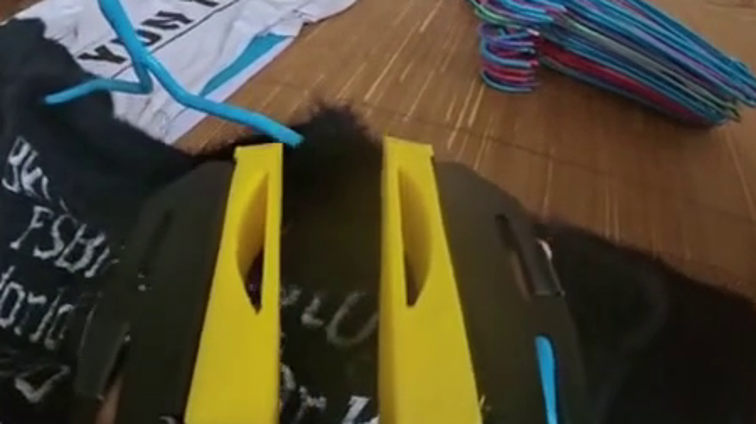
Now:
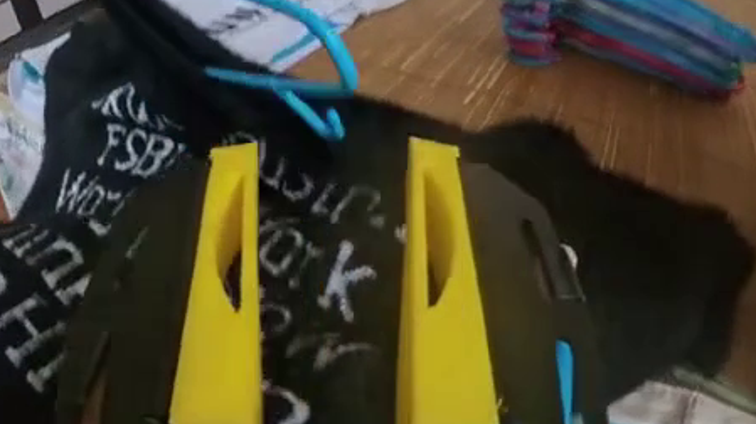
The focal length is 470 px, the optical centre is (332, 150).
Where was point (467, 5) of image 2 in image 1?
[424, 11]
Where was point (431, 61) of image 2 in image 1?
[399, 87]
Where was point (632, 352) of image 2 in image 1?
out of view
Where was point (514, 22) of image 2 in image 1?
[491, 45]
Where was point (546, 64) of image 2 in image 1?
[526, 92]
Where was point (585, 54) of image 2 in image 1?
[563, 76]
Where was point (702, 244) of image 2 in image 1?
[737, 345]
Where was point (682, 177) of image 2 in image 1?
[684, 233]
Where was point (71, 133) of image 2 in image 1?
out of view
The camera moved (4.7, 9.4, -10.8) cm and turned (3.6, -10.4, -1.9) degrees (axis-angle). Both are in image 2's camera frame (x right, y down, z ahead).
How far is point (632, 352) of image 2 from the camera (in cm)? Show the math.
In image 1: out of view, so can't triangulate
Depth ≈ 25.4 cm
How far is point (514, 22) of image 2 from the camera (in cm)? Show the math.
In image 1: (491, 45)
Lens distortion: too large to triangulate
Depth ≈ 62.2 cm
